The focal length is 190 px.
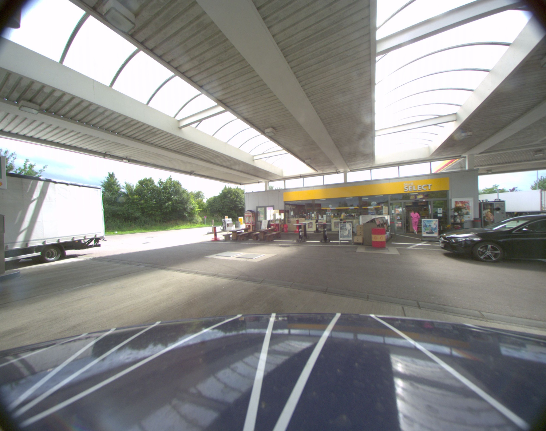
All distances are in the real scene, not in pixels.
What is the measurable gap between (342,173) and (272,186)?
51.6 metres

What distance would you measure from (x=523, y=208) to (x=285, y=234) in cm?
3537

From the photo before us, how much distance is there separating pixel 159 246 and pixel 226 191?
29123 millimetres

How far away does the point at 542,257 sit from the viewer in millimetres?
5398

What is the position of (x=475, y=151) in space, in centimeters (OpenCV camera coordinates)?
(1109, -365, 1056)

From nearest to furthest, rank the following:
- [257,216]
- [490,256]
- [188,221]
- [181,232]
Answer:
[490,256] < [257,216] < [181,232] < [188,221]

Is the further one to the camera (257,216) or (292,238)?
(257,216)

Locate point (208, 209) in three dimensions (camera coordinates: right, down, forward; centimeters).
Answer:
(-1384, -178, 4028)

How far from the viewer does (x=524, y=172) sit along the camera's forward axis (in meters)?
17.2

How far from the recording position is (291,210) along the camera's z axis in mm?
19665

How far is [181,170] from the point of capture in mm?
13416

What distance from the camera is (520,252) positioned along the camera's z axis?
18.1 feet

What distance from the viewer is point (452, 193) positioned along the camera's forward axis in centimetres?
1198

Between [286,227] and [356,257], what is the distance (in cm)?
913

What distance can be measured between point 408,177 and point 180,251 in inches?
604

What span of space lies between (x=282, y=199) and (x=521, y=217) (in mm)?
33997

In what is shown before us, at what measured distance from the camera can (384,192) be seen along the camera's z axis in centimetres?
1367

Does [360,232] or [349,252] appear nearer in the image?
[349,252]

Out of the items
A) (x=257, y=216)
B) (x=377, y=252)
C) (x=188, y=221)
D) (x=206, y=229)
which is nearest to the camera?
(x=377, y=252)

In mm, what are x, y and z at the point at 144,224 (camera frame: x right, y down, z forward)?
(-18840, 1023, 27807)

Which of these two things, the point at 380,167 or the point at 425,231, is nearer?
the point at 425,231

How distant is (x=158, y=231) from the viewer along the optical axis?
26.4 m

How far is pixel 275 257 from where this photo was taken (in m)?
8.11
